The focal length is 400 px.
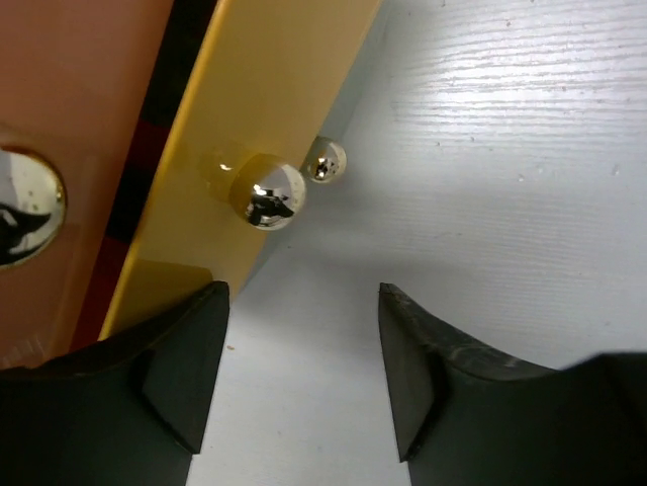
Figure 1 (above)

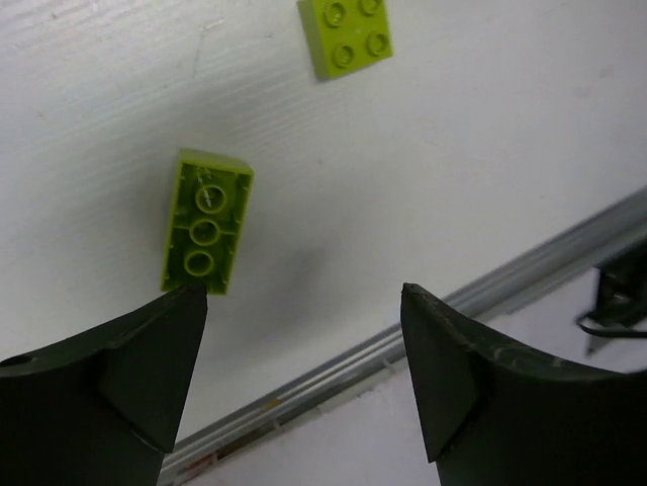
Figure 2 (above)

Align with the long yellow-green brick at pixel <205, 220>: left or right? left
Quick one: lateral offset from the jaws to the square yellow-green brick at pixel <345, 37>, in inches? right by 0.7
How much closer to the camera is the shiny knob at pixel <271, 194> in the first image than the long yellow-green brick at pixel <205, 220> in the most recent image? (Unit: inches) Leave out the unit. 2.1
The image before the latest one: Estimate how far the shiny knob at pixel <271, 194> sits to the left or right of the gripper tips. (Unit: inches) left by 0.3
